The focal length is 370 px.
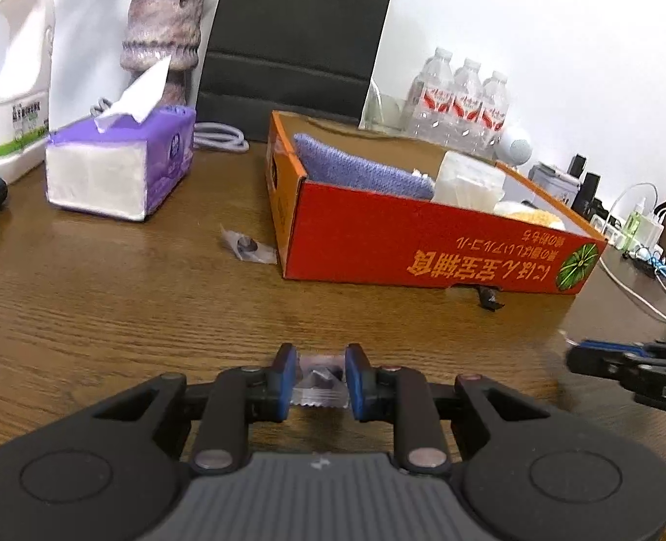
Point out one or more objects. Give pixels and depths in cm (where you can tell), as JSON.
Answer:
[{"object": "clear sachet", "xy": [320, 385]}, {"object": "purple tissue pack", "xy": [120, 165], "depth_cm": 22.8}]

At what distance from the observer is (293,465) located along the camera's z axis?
0.192ft

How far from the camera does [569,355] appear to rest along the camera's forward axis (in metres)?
0.203

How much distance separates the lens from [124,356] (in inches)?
6.13

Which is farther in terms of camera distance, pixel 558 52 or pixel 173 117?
pixel 558 52

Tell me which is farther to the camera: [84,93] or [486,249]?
[84,93]

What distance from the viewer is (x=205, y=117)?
1.602 ft

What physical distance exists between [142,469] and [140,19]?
0.590 meters

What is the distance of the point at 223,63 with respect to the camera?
17.91 inches

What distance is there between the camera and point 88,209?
0.244m

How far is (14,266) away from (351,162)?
0.785 ft

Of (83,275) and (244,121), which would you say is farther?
(244,121)

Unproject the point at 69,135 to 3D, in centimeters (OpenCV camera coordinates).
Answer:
(-20.4, -10.4, 21.5)

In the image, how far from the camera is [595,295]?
36.0 cm

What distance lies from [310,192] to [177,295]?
0.099m

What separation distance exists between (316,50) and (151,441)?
1.788 ft

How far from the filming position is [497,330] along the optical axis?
0.249 m

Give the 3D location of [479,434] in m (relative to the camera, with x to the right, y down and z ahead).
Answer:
(0.034, 0.037, 0.073)
